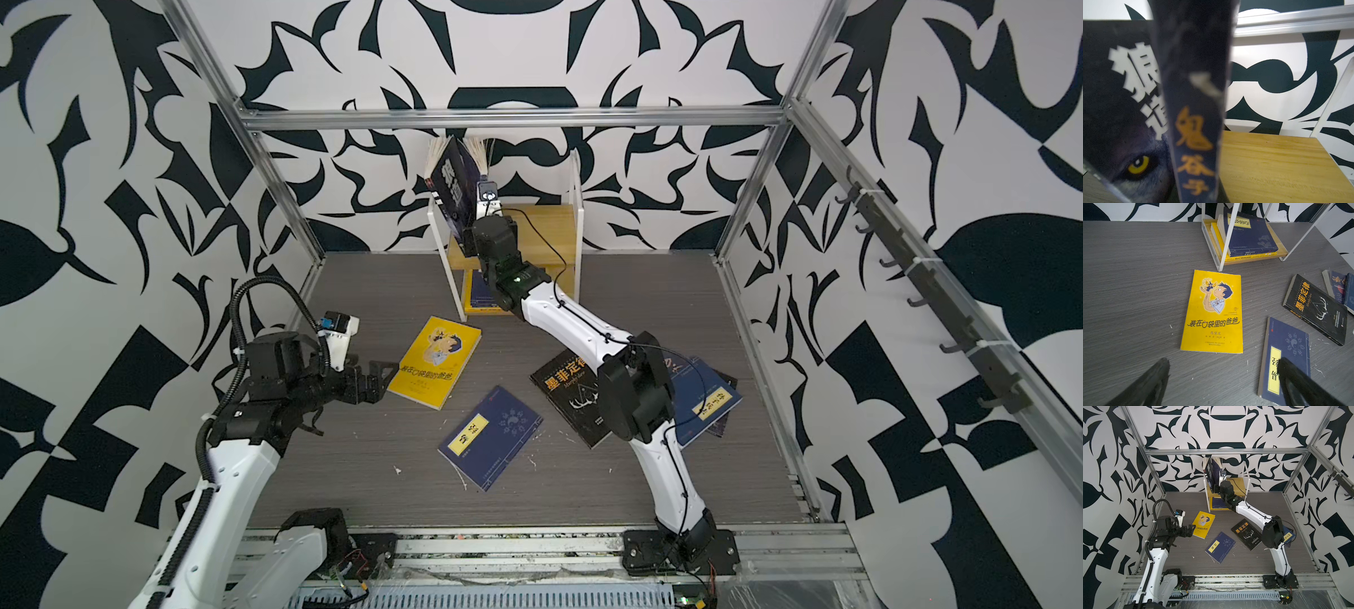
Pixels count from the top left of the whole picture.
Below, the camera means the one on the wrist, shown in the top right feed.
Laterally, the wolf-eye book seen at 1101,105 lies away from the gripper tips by 7 cm to the left.
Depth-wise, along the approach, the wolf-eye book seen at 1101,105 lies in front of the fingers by 1 cm.
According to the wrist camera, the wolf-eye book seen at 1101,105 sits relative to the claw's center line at 5 cm up.
